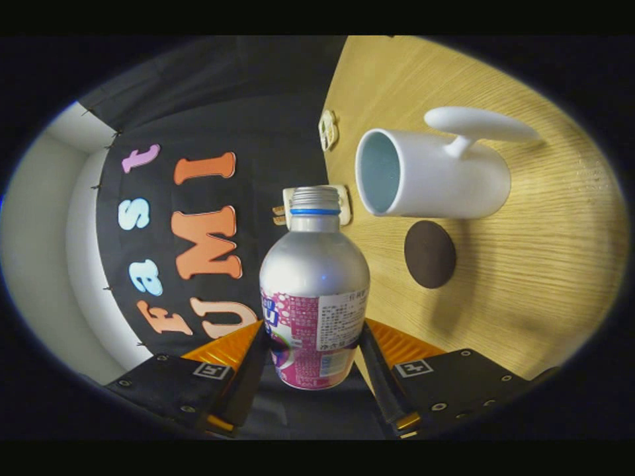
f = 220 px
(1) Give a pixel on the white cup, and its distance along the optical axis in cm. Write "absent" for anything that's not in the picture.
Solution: (440, 176), 12 cm
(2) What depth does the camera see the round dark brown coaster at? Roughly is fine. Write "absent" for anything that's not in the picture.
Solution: 24 cm
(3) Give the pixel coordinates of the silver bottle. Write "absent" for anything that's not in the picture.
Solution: (314, 264)
